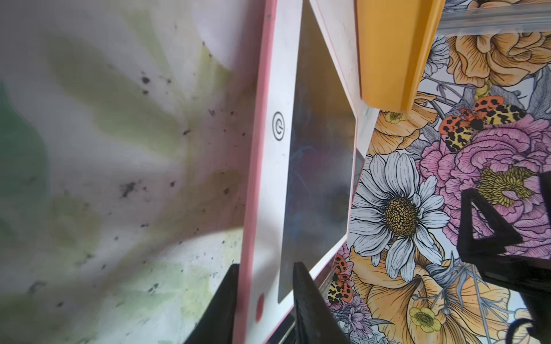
Q: Is the white-framed tablet near (303,152) left or right of the gripper, and by how much?
A: Right 0.021m
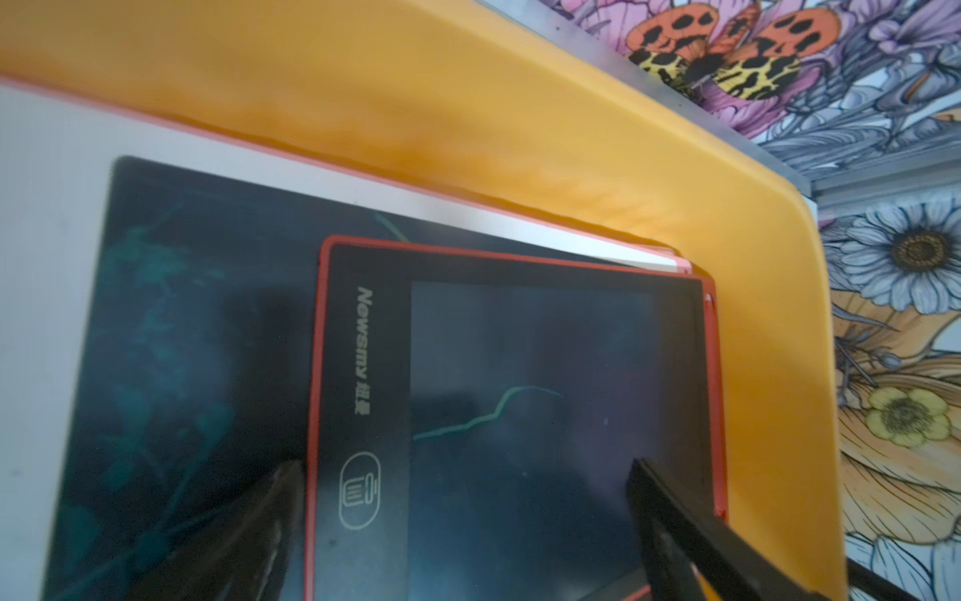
Q: Is the red-framed tablet near (502,374) left or right of the gripper, and by how much?
A: Right 0.013m
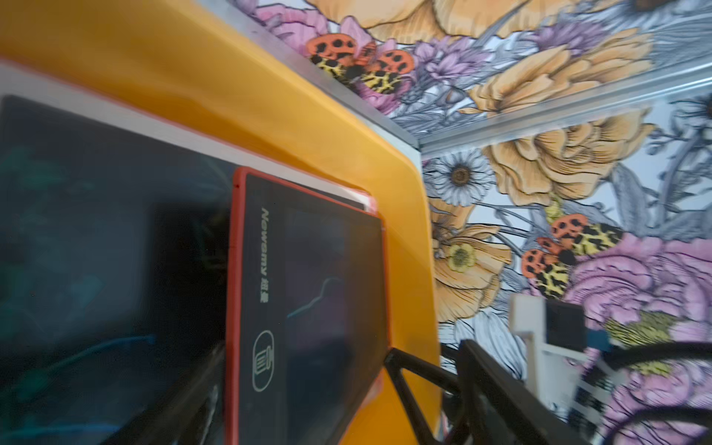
Q: Is the red-framed tablet near (307,317) left or right of the gripper, and by how much?
A: Left 0.022m
